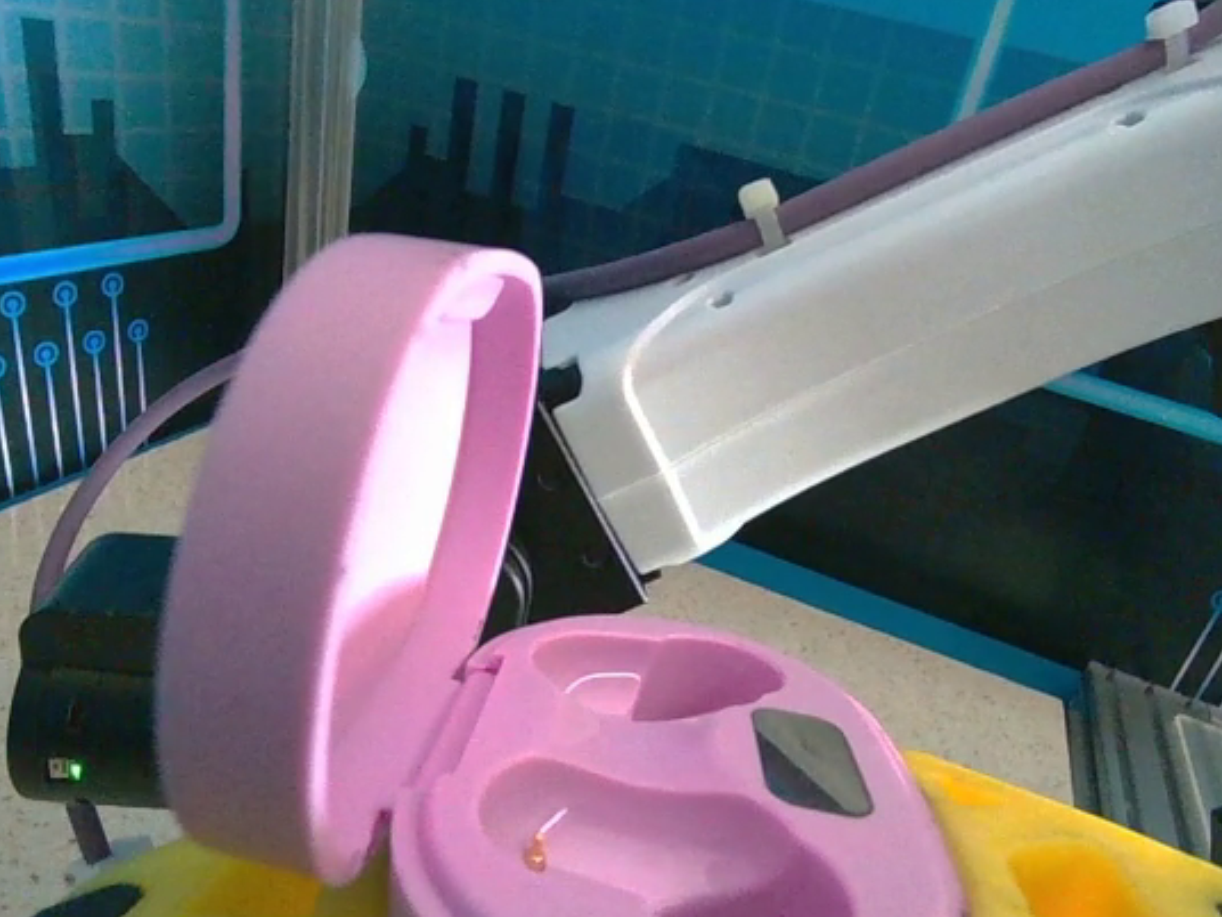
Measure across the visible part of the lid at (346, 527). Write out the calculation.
True size: about 3.9 cm
Edge pixels: (252, 858), (428, 243)
Size in pixels = sqrt((428 - 252)^2 + (858 - 243)^2) = 640 px
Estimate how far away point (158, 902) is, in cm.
6.0
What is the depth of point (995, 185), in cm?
18.2
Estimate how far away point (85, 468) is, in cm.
65.8
